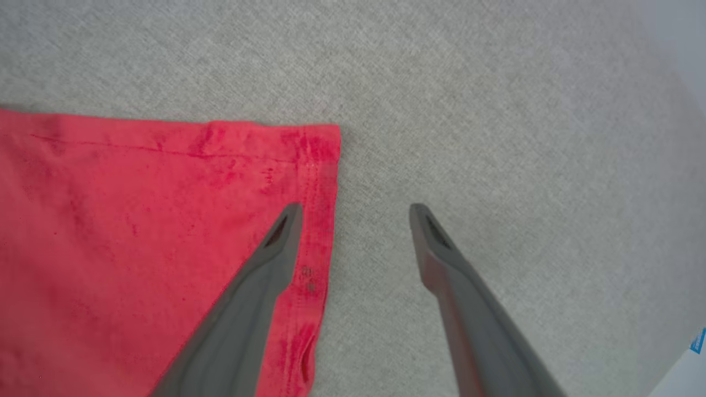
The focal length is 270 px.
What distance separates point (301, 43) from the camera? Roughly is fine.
roughly 13 centimeters
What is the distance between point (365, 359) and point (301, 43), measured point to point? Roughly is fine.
roughly 19 centimeters
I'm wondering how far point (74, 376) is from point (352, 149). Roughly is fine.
roughly 21 centimeters
